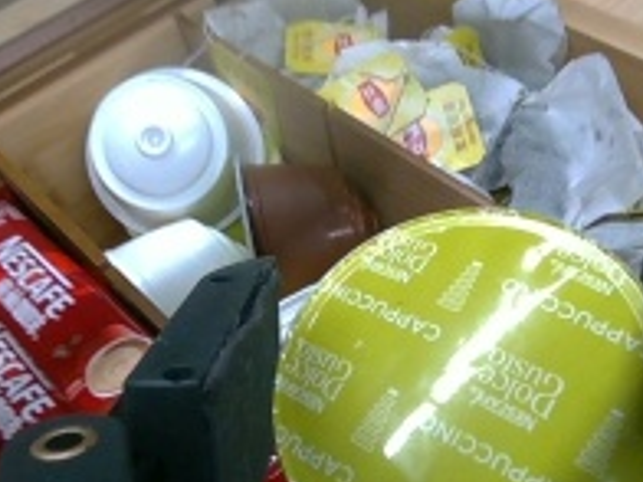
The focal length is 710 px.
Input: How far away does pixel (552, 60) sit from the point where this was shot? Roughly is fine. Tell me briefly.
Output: Maybe 20 centimetres.
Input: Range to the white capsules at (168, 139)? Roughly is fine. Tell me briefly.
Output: Estimated at 19 centimetres.
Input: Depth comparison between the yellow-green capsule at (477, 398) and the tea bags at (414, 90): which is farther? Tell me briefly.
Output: That would be the tea bags.
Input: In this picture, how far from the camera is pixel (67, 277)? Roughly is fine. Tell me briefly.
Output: Depth: 17 centimetres.
